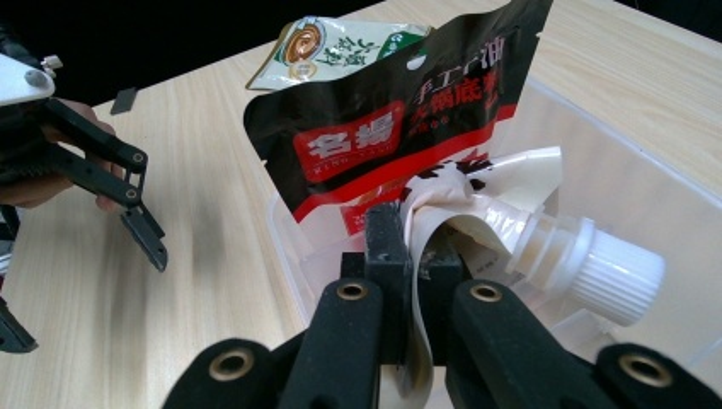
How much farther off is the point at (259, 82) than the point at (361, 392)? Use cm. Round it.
34
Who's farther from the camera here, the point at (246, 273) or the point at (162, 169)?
point at (162, 169)
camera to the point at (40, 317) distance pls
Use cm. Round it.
25
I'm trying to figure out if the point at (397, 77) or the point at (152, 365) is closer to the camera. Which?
point at (397, 77)
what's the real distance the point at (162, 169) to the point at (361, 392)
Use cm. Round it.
33
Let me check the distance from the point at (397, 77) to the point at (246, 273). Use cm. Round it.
18
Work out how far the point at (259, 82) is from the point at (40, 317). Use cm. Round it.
27
